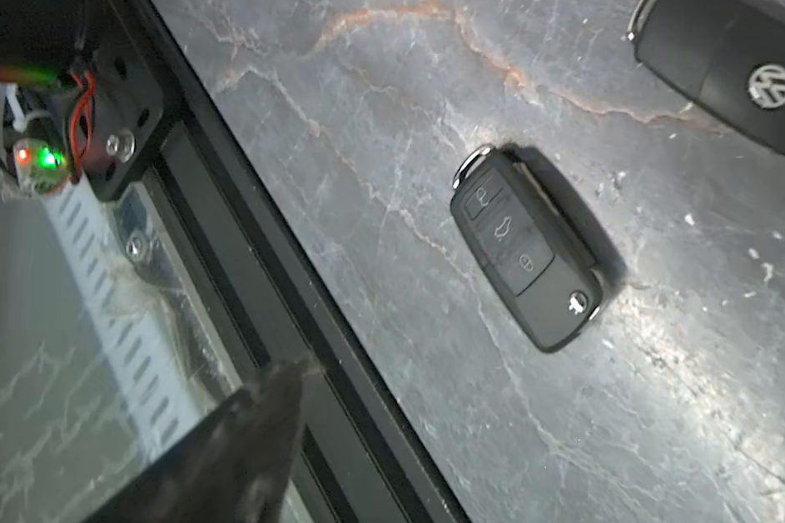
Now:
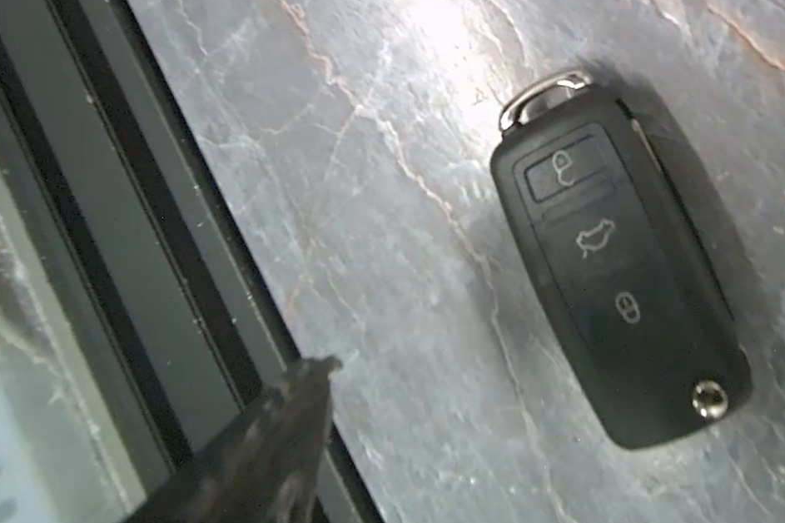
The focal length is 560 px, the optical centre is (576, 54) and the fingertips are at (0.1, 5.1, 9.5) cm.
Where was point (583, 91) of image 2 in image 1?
[489, 153]
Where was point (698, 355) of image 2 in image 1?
[568, 280]
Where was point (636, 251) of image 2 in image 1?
[523, 229]
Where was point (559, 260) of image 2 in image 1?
[489, 248]
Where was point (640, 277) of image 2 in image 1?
[525, 240]
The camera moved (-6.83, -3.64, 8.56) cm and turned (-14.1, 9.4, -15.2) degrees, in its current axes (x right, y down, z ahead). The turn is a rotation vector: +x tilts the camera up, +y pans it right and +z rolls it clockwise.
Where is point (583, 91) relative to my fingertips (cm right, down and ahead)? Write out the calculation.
Same point in image 1: (489, 153)
Lens distortion: small
Corrected for the turn = (489, 153) rotated by (14.1, -9.4, 15.2) degrees = (388, -23)
Shift in x = 388 - 583 = -195 px
Pixels from centre = 388 - 576 = -188 px
Depth = (focal length × move right - pixels from centre × move ahead) / shift = (560 × (-6.83) - (-188) × 8.56) / (-195) = (-3824.8 - (-1609.28)) / (-195) = -2215.52 / (-195) = 11.4 cm
Right of the camera = (x - centre x) × depth / focal length = (583 - 576) × 11.4 / 560 = 0.1 cm
Down from the camera = (y - centre y) × depth / focal length = (91 - 54) × 11.4 / 560 = 0.8 cm
Offset = (right, down, depth) - fingertips = (0.1, 0.8, 11.4) - (0.1, 5.1, 9.5) = (0.0, -4.3, 1.9) cm
Would closing now pinch that exact spot? no
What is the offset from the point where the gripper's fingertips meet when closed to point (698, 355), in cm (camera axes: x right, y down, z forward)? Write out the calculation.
Same point in image 1: (568, 280)
Lens distortion: small
Corrected for the turn = (568, 280) rotated by (14.1, -9.4, 15.2) degrees = (440, 115)
Shift in x = 440 - 698 = -258 px
Pixels from centre = 440 - 576 = -136 px
Depth = (focal length × move right - pixels from centre × move ahead) / shift = (560 × (-6.83) - (-136) × 8.56) / (-258) = (-3824.8 - (-1164.16)) / (-258) = -2660.64 / (-258) = 10.3 cm
Right of the camera ≈ 2.2 cm
Down from the camera ≈ 5.2 cm
Offset = (right, down, depth) - fingertips = (2.2, 5.2, 10.3) - (0.1, 5.1, 9.5) = (2.1, 0.1, 0.8) cm
Would closing now pinch that exact spot? maybe
